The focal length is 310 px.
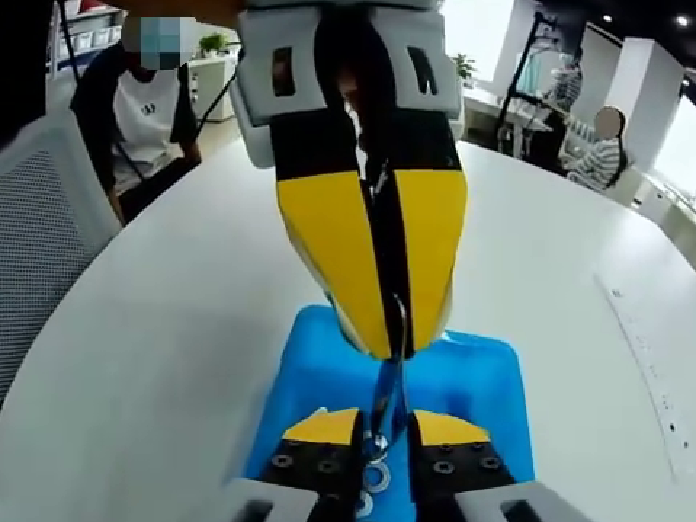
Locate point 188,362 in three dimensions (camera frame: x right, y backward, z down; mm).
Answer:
(-108, -176, 65)

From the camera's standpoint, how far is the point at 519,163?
0.629m

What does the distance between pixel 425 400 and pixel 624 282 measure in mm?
385

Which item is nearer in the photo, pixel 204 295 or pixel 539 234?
pixel 204 295

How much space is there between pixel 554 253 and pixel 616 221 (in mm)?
388

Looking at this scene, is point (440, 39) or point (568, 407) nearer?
point (440, 39)

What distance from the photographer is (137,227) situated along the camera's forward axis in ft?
0.898

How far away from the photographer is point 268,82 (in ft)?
0.265

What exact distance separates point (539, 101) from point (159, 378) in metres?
1.977

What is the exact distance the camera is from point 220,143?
239.8cm

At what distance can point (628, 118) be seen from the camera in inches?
86.76

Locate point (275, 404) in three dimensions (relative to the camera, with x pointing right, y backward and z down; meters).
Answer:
(-0.032, -0.118, 0.060)

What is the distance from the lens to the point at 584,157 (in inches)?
57.47

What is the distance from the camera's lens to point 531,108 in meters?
1.641

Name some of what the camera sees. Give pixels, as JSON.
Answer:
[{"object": "grey mesh chair", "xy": [9, 297]}]

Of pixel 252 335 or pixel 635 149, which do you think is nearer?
pixel 252 335

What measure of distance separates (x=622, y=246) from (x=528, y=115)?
1.712 m

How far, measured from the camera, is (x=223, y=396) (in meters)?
0.163
